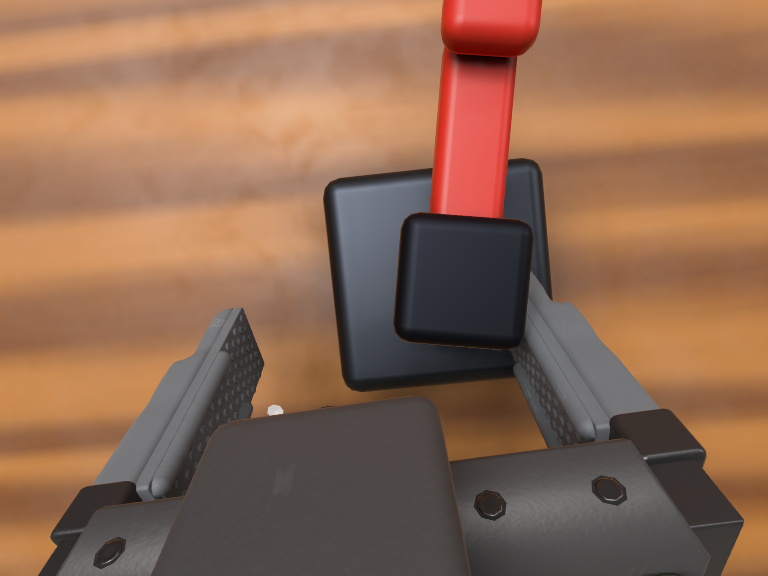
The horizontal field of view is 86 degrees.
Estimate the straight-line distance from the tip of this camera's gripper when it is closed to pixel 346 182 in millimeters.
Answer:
55

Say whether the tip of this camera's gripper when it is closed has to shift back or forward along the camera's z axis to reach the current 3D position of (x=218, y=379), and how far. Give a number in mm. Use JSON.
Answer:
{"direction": "back", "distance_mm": 37}

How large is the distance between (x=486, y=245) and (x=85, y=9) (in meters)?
0.227

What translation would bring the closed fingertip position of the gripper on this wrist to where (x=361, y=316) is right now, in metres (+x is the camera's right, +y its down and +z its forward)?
(-0.005, 0.000, 0.006)

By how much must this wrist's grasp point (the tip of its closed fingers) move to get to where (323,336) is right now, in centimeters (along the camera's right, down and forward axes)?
(-2.6, 1.2, 4.2)

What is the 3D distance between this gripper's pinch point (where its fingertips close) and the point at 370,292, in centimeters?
1.1

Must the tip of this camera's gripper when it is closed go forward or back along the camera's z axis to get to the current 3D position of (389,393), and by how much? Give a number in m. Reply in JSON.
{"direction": "forward", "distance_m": 0.042}

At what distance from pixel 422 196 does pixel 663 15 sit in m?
0.147

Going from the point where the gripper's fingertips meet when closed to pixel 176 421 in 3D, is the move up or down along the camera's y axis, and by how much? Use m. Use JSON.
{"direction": "down", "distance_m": 0.023}

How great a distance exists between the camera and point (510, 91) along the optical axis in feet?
0.358

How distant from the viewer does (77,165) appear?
199 mm

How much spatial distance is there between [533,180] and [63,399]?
0.244 m

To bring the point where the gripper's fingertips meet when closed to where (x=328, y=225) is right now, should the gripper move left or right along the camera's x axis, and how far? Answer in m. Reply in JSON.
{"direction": "left", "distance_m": 0.019}

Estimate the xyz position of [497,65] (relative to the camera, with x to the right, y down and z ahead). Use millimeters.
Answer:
(30, -59, 108)

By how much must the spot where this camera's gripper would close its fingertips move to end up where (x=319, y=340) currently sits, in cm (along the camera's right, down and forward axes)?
(-2.8, 1.4, 4.2)

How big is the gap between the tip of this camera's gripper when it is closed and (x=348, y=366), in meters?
0.024

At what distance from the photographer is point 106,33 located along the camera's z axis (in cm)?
19.6

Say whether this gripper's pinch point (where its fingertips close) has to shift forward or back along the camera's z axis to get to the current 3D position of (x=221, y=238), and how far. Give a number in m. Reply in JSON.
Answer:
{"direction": "forward", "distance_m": 0.041}

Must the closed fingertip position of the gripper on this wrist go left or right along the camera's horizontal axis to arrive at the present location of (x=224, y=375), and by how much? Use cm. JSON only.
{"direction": "left", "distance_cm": 4.6}

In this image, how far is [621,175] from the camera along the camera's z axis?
192 millimetres
